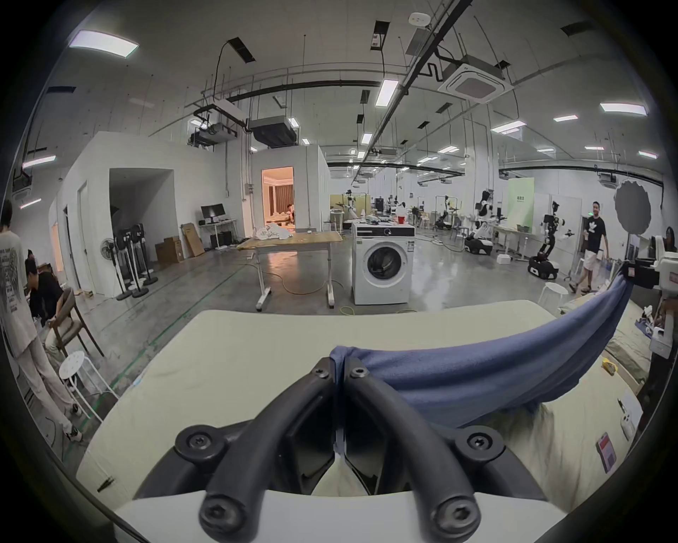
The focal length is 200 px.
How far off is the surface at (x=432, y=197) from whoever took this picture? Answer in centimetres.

704.3 cm or so.

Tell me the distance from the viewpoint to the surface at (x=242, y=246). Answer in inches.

Around 67.7 in.

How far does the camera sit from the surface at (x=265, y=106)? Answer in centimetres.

Maybe 545.9 cm.

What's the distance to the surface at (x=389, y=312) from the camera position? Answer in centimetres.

The depth is 197.5 cm.

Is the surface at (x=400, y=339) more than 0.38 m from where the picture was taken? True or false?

True

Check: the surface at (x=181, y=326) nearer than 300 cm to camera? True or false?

True

